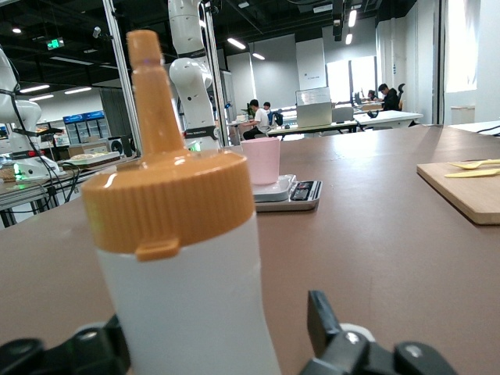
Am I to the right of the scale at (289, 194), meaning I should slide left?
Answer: no
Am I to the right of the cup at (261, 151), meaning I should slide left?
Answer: no
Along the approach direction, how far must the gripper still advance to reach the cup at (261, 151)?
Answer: ~39.9 centimetres
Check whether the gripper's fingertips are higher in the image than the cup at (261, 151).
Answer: no
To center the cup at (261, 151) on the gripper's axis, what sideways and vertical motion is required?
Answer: right 3.2 centimetres, up 8.1 centimetres
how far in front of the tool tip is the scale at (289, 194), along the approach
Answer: ~38.7 centimetres
